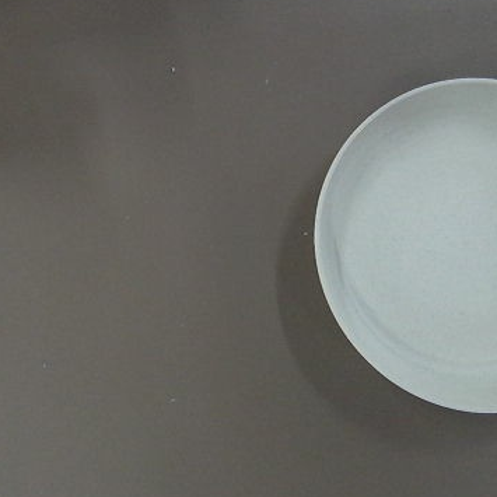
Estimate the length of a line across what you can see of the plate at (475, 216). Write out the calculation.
Physical size ≈ 19.7 cm
Edge pixels: (475, 79), (475, 410)
Apparent size = 410 − 79 = 331 px
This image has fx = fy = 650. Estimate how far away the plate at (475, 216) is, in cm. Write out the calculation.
Distance from the camera = focal length × physical size ÷ apparent size = 650 × 19.7 ÷ 331 = 38.7 cm
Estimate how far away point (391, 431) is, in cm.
39.8
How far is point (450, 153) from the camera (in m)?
0.409
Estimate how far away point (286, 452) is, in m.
0.396
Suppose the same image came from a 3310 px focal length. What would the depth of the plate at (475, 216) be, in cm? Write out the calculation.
Distance from the camera = focal length × physical size ÷ apparent size = 3310 × 19.7 ÷ 331 = 197.0 cm
